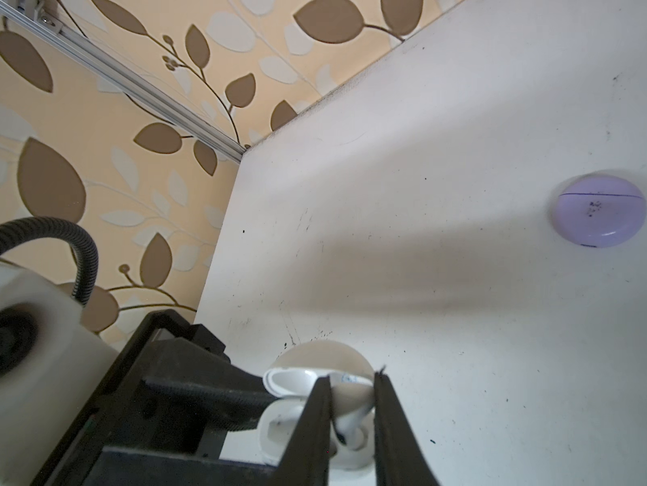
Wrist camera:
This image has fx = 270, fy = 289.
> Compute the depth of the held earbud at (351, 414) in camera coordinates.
4.0 inches.
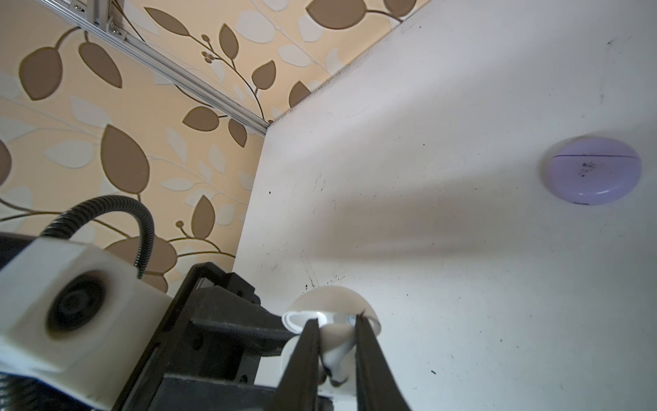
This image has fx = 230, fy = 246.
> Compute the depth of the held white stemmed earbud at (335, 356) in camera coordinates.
3.6 inches.
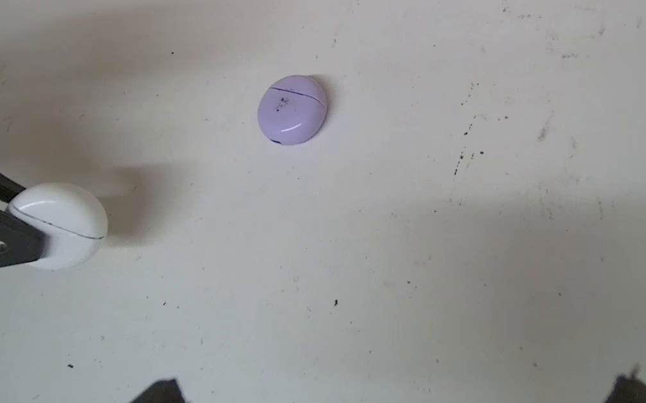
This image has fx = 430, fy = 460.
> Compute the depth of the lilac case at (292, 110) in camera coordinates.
11.6 inches.
